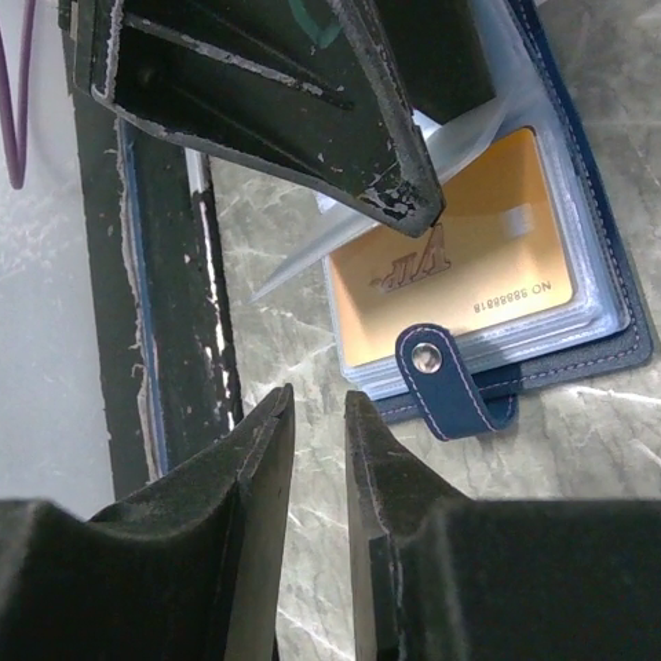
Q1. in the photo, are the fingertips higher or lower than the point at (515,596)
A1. Higher

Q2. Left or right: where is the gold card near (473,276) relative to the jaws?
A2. Right

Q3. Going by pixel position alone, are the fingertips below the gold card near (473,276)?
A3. Yes

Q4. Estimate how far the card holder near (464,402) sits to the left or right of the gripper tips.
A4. 4.4 cm right

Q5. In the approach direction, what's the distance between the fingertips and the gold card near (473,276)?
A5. Around 5.0 cm

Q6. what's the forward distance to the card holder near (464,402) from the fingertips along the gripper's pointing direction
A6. Around 2.0 cm

